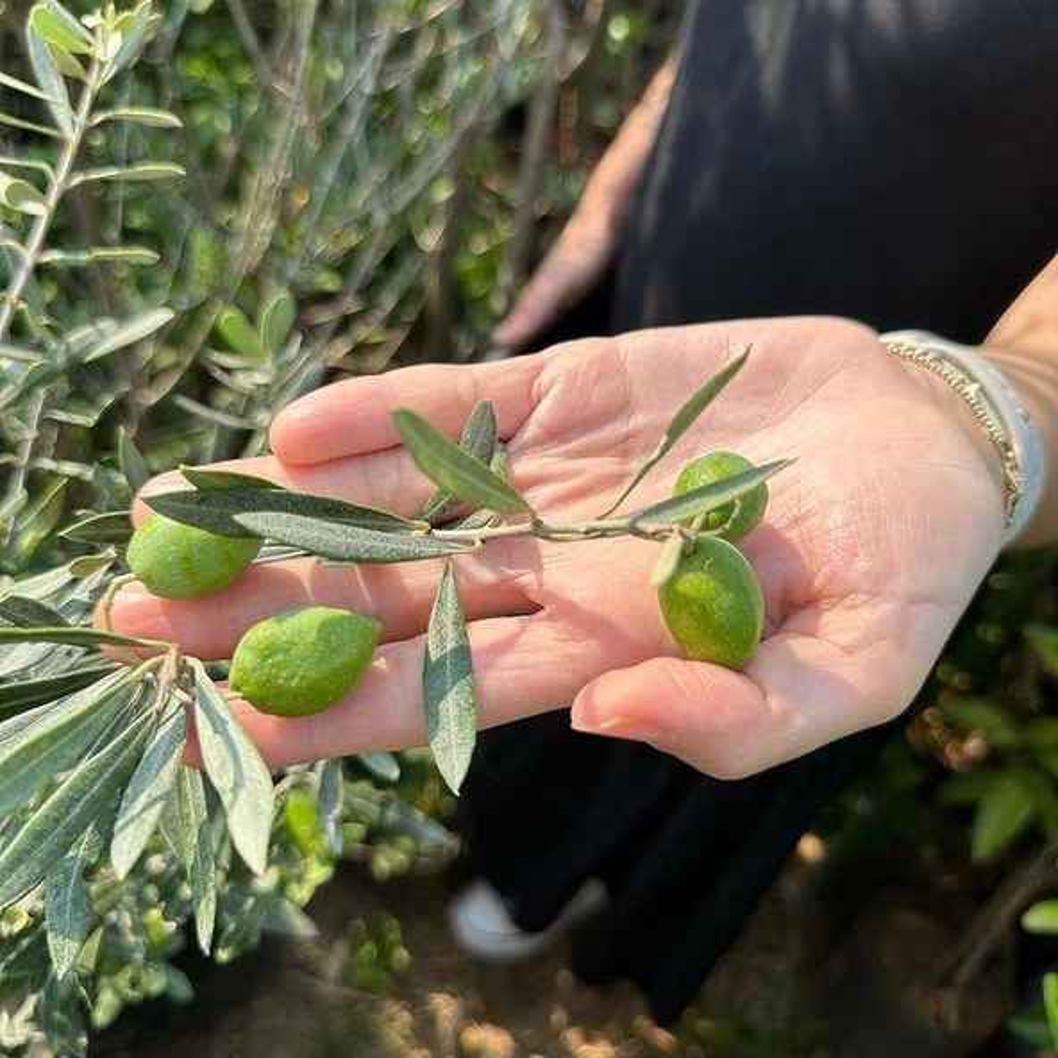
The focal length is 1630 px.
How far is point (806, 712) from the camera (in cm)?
65.9
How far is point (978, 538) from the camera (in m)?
0.717
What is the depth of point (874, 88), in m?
0.849
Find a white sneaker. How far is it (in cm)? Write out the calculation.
Location: (499, 928)
Edges: (449, 928), (604, 903)
Span in pixels = √((604 − 449)² + (928 − 903)²) = 157 px
Physical span ≈ 11.0 cm
Depth = focal length × physical span / span in pixels = 1630 × 11.0 / 157 = 114.2 cm
